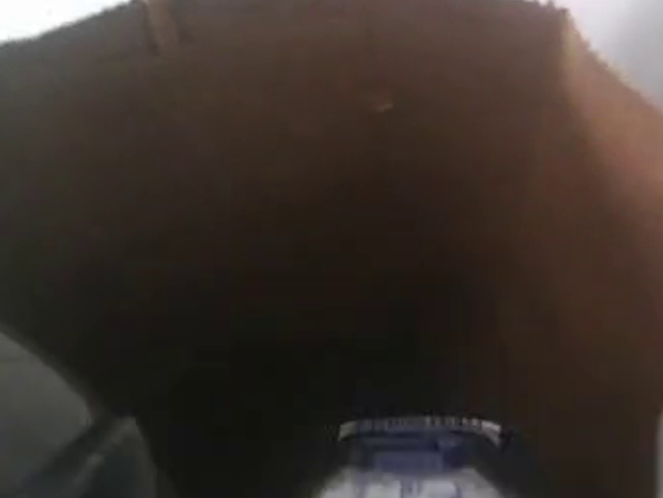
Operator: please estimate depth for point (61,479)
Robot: 10.2 cm
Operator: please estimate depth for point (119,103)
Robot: 18.2 cm
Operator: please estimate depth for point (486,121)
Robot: 19.3 cm
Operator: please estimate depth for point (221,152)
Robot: 19.8 cm
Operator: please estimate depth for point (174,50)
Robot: 17.9 cm
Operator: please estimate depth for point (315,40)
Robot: 18.3 cm
